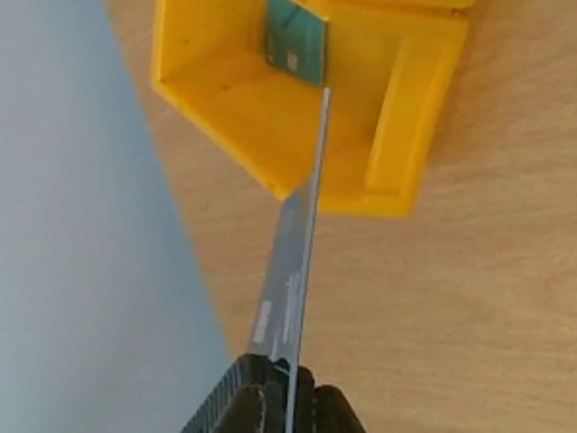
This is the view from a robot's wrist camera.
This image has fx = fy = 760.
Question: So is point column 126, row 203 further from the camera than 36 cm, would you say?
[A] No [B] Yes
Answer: B

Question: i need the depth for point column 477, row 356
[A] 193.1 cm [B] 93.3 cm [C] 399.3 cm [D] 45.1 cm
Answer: D

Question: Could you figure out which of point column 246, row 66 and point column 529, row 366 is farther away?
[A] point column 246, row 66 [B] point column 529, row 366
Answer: A

